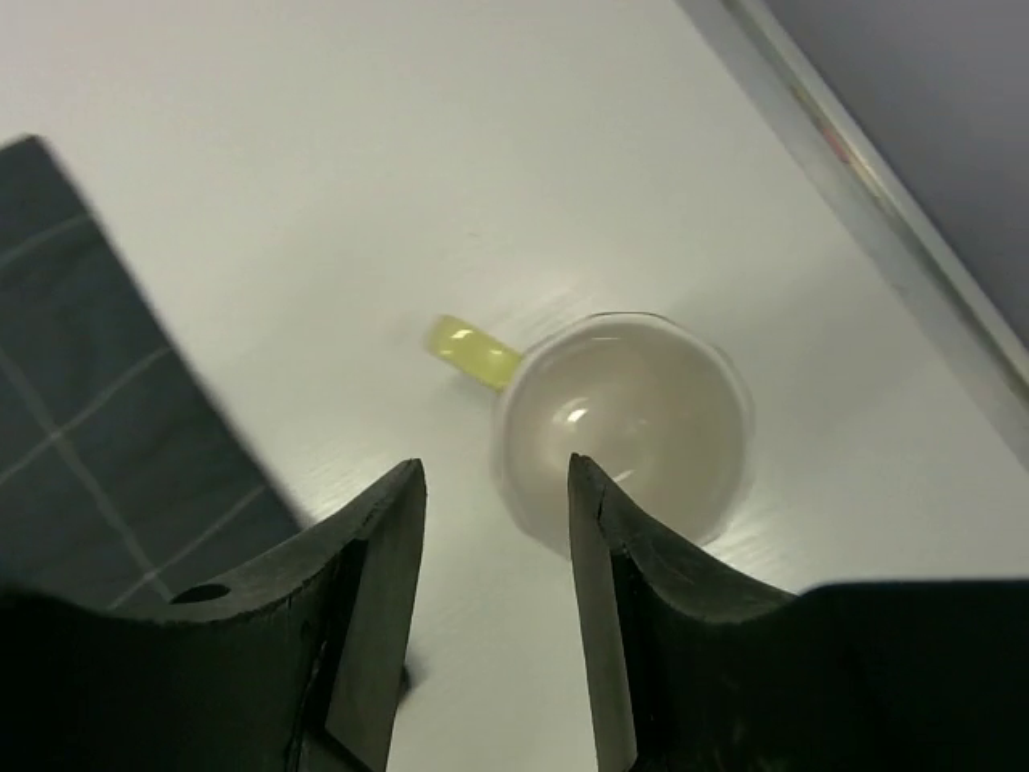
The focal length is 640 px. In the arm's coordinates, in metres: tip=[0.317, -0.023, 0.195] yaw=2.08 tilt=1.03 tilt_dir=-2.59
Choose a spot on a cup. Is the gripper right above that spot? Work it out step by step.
Cup: pixel (624, 427)
Where the gripper would land: (535, 482)
Error right in the image ≈ 0.043 m
Error up in the image ≈ 0.026 m
Image right, in the arm's axes = (cos(yaw), sin(yaw)) = (cos(2.08), sin(2.08)) = (-0.487, 0.873)
Image up, in the arm's axes = (-sin(yaw), cos(yaw)) = (-0.873, -0.487)
Move = error right × image right + error up × image up = 0.043 × (-0.487, 0.873) + 0.026 × (-0.873, -0.487) = (-0.044, 0.025) m
Goal = tip + move = (0.317, -0.023) + (-0.044, 0.025) = (0.273, 0.002) m
Length of the move = √((-0.044)² + 0.025²) = 0.051 m
Lined up (within 0.02 m)? 0.051 ≥ 0.02, so no
